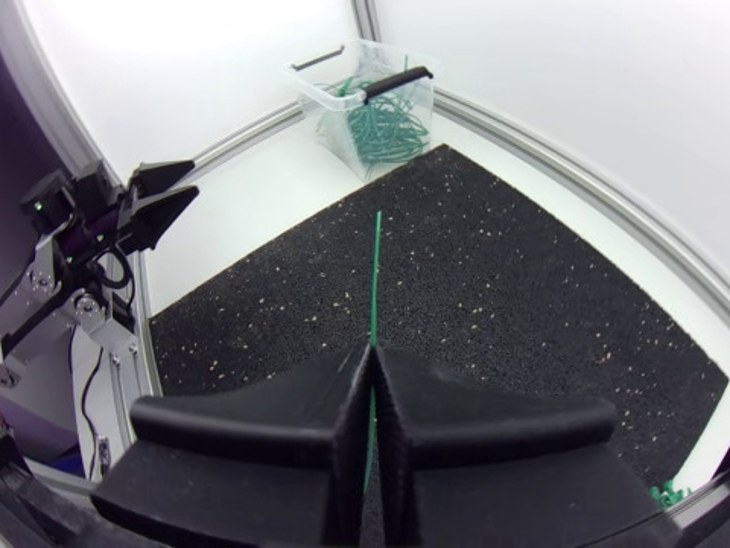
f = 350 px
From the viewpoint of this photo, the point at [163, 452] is 37 millimeters away.
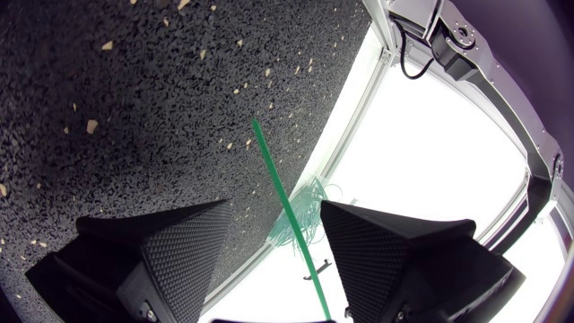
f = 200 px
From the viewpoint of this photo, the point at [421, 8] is 154 millimeters away.
